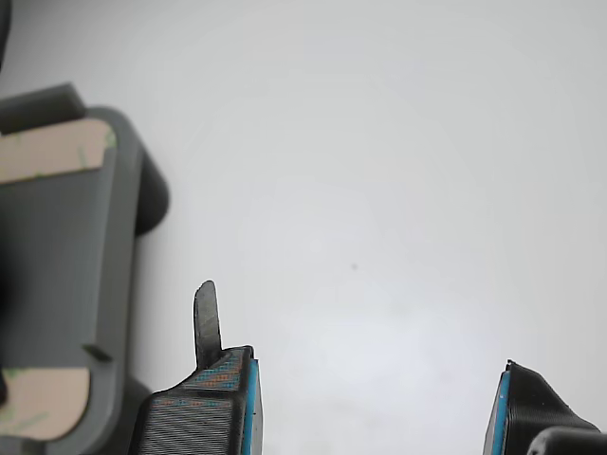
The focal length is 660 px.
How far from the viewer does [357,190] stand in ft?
1.065

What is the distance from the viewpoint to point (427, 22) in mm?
367

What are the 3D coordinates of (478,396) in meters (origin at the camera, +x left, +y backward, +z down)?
(-0.072, -0.273, 0.068)

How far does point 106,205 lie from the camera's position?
0.252m

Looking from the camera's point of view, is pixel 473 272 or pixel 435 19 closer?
pixel 473 272

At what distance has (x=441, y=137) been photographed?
331mm

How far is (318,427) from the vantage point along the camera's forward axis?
0.910ft

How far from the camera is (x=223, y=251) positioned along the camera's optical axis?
32.0 cm

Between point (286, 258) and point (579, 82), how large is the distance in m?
0.194

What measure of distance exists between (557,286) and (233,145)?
18.3 cm

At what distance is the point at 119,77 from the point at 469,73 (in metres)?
0.213

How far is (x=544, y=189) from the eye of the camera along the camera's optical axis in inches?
12.22

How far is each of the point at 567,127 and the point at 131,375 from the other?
0.258 metres

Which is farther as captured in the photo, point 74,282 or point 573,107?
point 573,107

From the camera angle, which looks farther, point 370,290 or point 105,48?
point 105,48

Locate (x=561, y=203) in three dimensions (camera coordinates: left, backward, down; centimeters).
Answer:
(-12.3, -30.6, -2.0)

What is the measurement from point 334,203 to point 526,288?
0.103 meters

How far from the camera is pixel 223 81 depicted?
1.205 ft

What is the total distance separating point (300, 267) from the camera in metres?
0.311

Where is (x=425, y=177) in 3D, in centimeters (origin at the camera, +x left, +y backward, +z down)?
(-5.5, -32.2, -3.2)

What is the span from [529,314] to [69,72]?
1.048 feet
